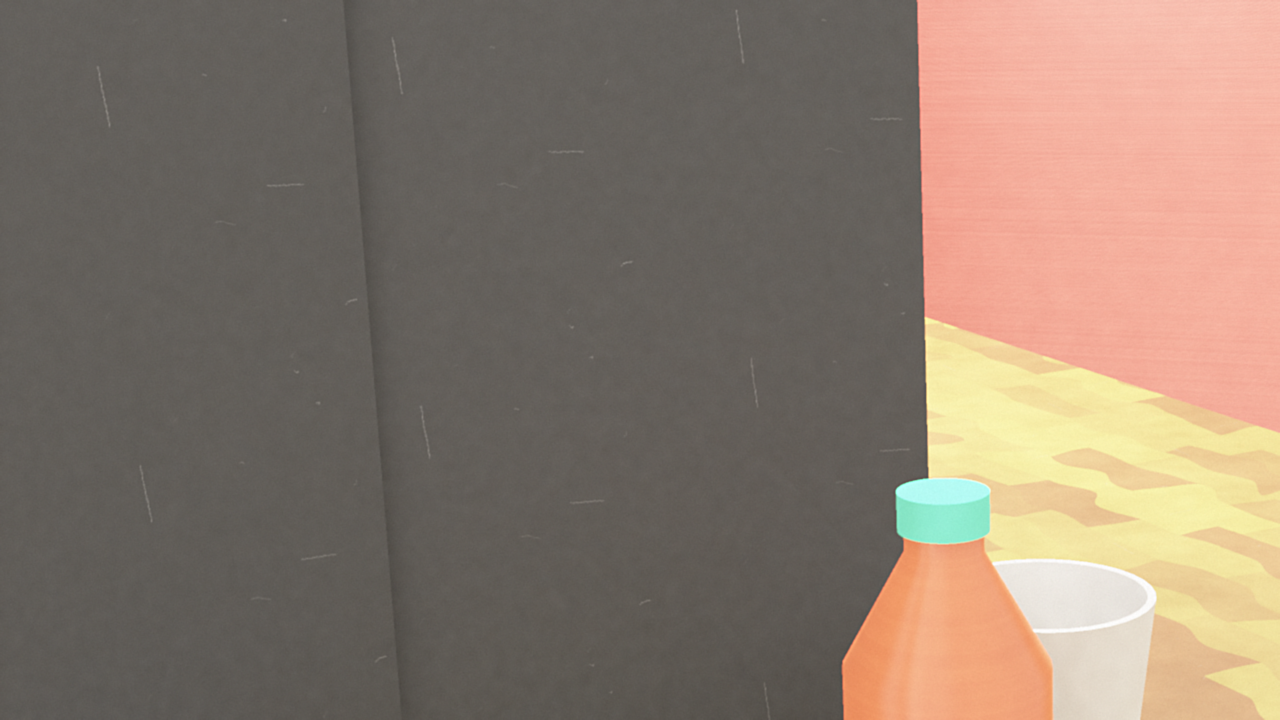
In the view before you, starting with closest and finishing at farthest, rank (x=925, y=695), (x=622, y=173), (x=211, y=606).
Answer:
1. (x=925, y=695)
2. (x=211, y=606)
3. (x=622, y=173)

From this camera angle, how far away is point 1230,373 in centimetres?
388.6

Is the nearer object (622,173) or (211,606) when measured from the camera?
(211,606)

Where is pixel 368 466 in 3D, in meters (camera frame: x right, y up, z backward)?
(-0.096, -0.037, -0.755)

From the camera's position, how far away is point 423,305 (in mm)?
759

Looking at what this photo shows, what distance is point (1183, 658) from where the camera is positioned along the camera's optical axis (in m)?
1.068

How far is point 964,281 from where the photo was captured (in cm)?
407.1

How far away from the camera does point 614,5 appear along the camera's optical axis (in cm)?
76.6

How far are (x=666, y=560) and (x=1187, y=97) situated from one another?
3.194 metres

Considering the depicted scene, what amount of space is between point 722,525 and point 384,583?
13.6 cm

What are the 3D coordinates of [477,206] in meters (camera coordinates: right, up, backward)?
(-0.058, 0.054, -0.760)

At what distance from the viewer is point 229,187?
0.708m

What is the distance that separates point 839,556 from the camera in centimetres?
84.5

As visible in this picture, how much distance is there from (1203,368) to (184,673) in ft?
11.136

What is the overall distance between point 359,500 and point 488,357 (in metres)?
0.069

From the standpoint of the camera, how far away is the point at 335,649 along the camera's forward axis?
0.758 m

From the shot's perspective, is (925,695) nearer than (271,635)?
Yes

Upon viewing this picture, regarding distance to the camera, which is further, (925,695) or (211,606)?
(211,606)

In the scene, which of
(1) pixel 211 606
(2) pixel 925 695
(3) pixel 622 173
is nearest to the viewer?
(2) pixel 925 695

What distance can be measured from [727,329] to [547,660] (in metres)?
0.141

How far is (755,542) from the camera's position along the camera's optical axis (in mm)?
829

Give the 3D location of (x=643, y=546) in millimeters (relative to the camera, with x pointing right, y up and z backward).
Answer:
(1, -70, -810)

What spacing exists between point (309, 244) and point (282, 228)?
0.012 metres
